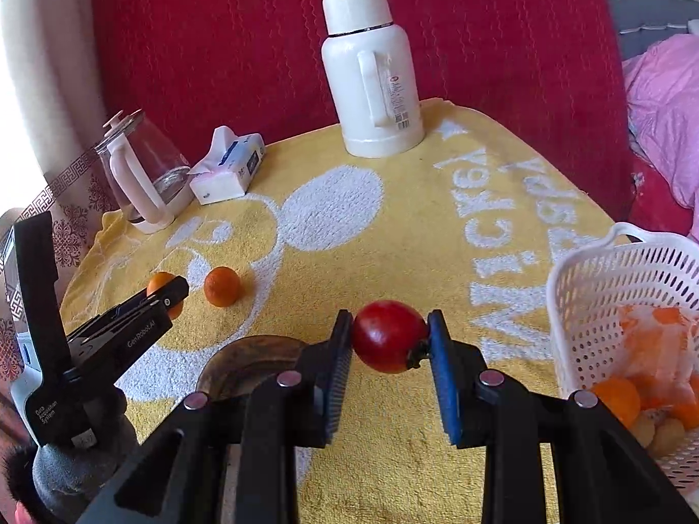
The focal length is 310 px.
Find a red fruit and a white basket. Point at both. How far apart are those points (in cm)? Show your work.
Red fruit: at (389, 329), depth ≈ 10.6 cm
White basket: at (588, 272), depth ≈ 16.8 cm
Gap across the image ≈ 12.6 cm
Depth gap = 16.8 − 10.6 = 6.2 cm
Distance = √(gap across the image² + depth gap²) = √(12.6² + 6.2²) = 14.0 cm
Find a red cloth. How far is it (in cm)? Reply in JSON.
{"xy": [207, 11], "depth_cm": 59.3}
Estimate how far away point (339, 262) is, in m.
0.30
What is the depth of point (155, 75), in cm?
64.9
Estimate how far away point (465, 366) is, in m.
0.09
